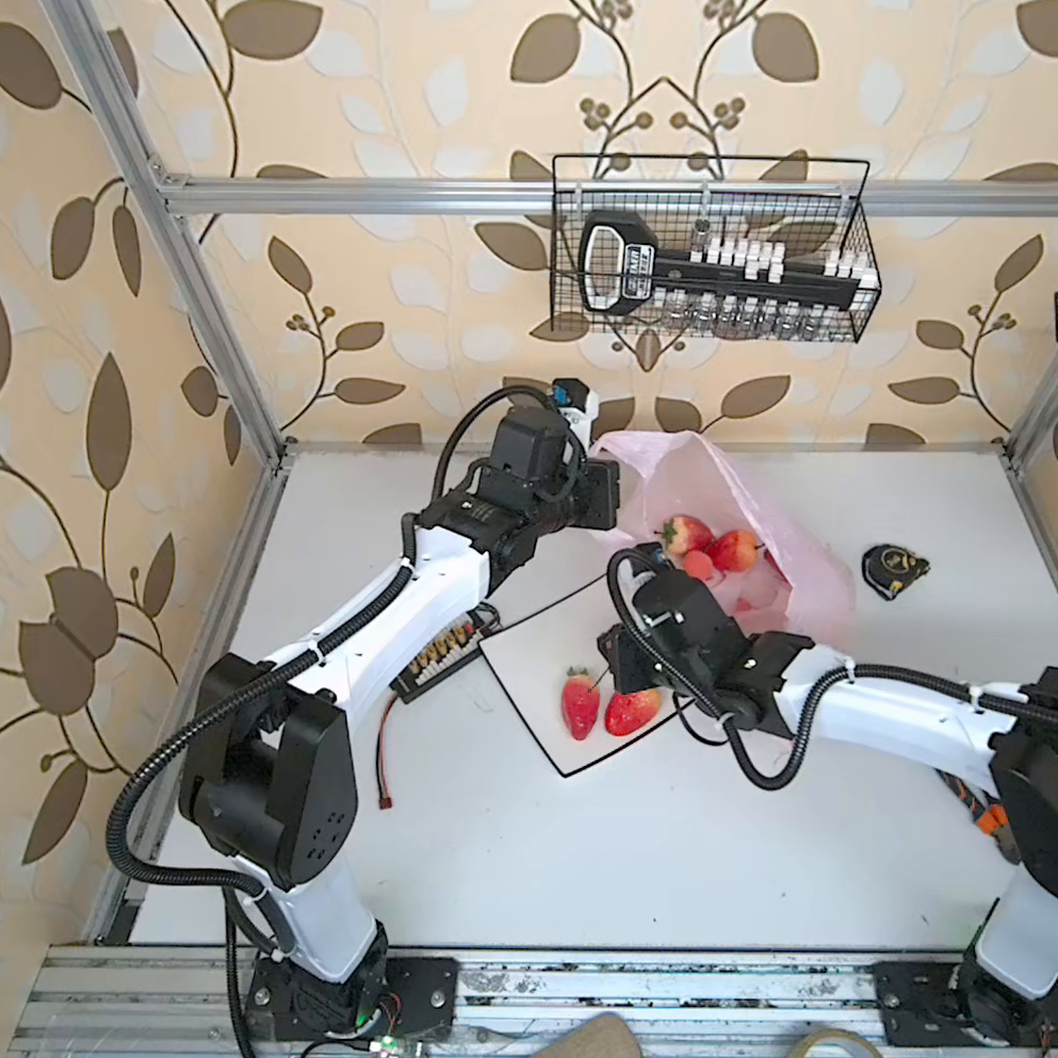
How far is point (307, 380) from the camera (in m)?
1.182
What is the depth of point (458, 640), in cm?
99.8
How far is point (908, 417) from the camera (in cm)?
122.2
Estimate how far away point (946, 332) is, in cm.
110.4
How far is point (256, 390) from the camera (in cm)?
118.0
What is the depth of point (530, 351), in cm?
112.5
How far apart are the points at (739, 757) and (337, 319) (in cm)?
82.4
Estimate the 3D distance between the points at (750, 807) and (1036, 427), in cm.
75.0
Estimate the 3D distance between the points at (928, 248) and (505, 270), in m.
0.544
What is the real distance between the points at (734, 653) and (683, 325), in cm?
40.6
